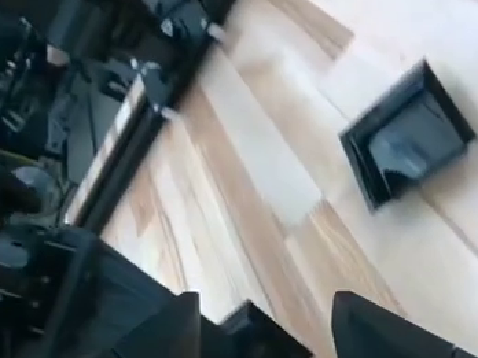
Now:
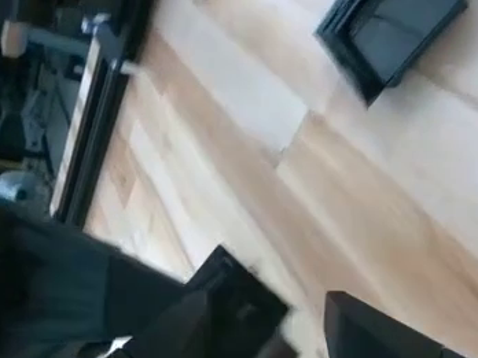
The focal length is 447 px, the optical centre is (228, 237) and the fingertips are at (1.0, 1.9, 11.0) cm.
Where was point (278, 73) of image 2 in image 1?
[301, 158]
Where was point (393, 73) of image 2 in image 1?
[399, 188]
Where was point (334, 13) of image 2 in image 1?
[359, 122]
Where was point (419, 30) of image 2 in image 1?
[425, 160]
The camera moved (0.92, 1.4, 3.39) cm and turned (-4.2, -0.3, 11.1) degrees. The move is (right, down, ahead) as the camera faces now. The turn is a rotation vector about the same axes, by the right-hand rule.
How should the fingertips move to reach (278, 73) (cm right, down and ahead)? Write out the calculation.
Match in image 1: (301, 158)
Lens distortion: small
With the camera's turn undone = (301, 158) rotated by (4.2, 0.3, -11.1) degrees = (285, 111)
Disparity in y = 111 - 73 = 38 px
Pixels from centre = 111 - 237 = -126 px
Depth = (focal length * move down - pixels from centre * move ahead) / disparity = (447 * 1.4 - (-126) * 3.39) / 38 = (625.8 - (-427.14)) / 38 = 1052.94 / 38 = 27.7 cm
Right of the camera = (x - centre x) * depth / focal length = (278 - 228) * 27.7 / 447 = 3.1 cm
Down from the camera = (y - centre y) * depth / focal length = (73 - 237) * 27.7 / 447 = -10.2 cm
Offset = (right, down, depth) - fingertips = (3.1, -10.2, 27.7) - (1.0, 1.9, 11.0) = (2.1, -12.1, 16.7) cm
Between the fingers? no
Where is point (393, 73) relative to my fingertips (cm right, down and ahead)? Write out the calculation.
Match in image 1: (399, 188)
Lens distortion: small
With the camera's turn undone = (399, 188) rotated by (4.2, 0.3, -11.1) degrees = (388, 122)
Disparity in y = 122 - 73 = 49 px
Pixels from centre = 122 - 237 = -115 px
Depth = (focal length * move down - pixels from centre * move ahead) / disparity = (447 * 1.4 - (-115) * 3.39) / 49 = (625.8 - (-389.85)) / 49 = 1015.65 / 49 = 20.7 cm
Right of the camera = (x - centre x) * depth / focal length = (393 - 228) * 20.7 / 447 = 7.6 cm
Down from the camera = (y - centre y) * depth / focal length = (73 - 237) * 20.7 / 447 = -7.6 cm
Offset = (right, down, depth) - fingertips = (7.6, -7.6, 20.7) - (1.0, 1.9, 11.0) = (6.6, -9.5, 9.7) cm
Between the fingers? no
